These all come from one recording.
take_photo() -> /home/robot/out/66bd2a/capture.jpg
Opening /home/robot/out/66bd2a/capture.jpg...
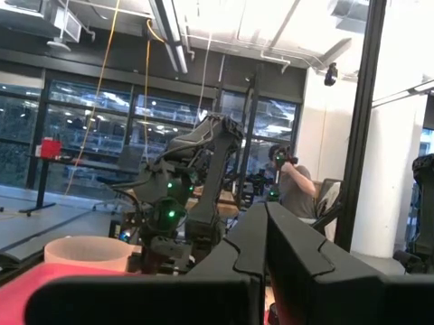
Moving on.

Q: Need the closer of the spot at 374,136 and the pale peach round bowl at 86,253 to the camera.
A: pale peach round bowl at 86,253
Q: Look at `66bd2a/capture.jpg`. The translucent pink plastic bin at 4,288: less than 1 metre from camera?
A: yes
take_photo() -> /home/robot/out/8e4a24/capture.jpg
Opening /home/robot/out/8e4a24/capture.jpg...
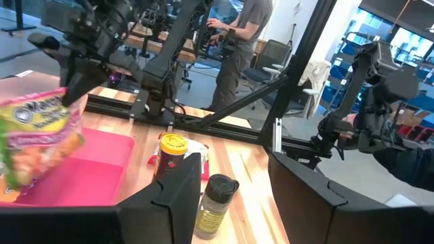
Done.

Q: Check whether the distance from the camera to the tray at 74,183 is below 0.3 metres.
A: no
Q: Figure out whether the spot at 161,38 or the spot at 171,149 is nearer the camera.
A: spot at 171,149
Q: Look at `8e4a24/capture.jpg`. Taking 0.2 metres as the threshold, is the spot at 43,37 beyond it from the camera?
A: yes
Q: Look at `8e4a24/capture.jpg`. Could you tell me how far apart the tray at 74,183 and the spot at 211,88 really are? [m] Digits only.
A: 3.43
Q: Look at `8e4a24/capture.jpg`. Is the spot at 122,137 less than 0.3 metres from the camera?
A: no
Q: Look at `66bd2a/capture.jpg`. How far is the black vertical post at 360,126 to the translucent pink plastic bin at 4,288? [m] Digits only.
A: 0.78
